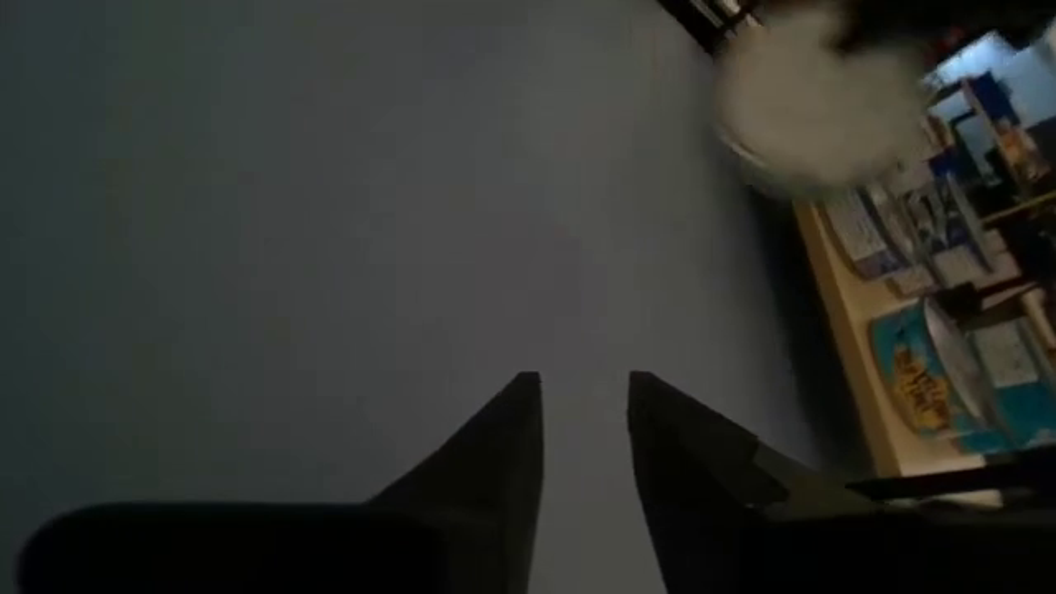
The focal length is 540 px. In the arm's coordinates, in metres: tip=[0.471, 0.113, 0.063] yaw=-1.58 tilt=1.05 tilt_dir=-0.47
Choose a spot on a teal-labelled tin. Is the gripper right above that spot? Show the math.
Teal-labelled tin: pixel (936, 381)
Going straight down, the gripper lands at: (419, 461)
Gap right in the image ≈ 0.285 m
Gap up in the image ≈ 0.076 m
Image right, in the arm's axes = (cos(yaw), sin(yaw)) = (cos(-1.58), sin(-1.58)) = (-0.009, -1.000)
Image up, in the arm's axes = (-sin(yaw), cos(yaw)) = (1.000, -0.009)
Move = gap right × image right + gap up × image up = 0.285 × (-0.009, -1.000) + 0.076 × (1.000, -0.009) = (0.073, -0.286) m
Goal = tip + move = (0.471, 0.113) + (0.073, -0.286) = (0.544, -0.173) m
Length of the move = √(0.073² + (-0.286)²) = 0.295 m
Lined up (within 0.02 m)? 0.295 ≥ 0.02, so no
